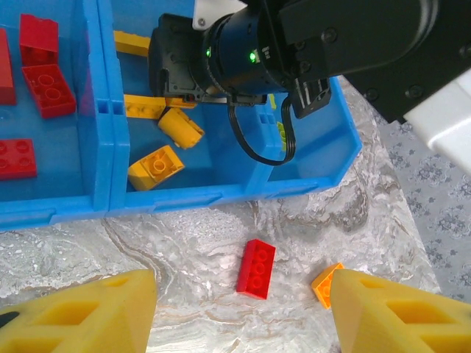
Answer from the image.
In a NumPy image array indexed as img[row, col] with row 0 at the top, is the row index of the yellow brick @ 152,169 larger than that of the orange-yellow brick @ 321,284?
No

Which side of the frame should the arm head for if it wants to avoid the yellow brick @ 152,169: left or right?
Right

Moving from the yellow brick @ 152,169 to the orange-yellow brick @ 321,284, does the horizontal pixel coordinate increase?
Yes

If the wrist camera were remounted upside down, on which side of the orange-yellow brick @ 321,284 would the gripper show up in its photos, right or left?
Right

